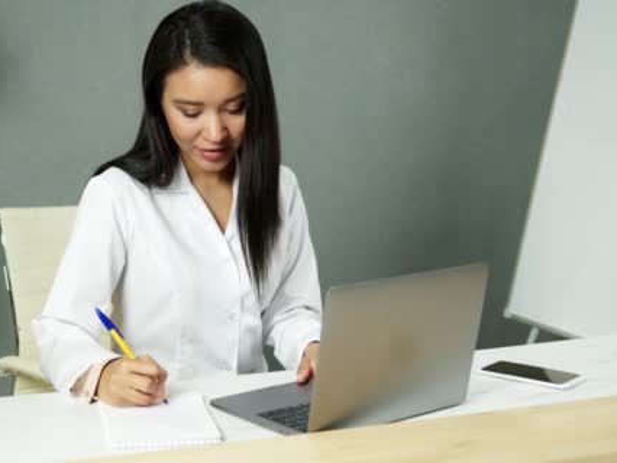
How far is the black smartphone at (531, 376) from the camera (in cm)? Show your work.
Edge pixels: (485, 365), (578, 382)
True span across the line of sight ~ 18.3 cm
Span in pixels = sqrt((578 - 485)**2 + (382 - 365)**2) = 95 px
Focal length ~ 890 px
Depth = focal length * true span / span in pixels = 890 * 18.3 / 95 = 171.4 cm
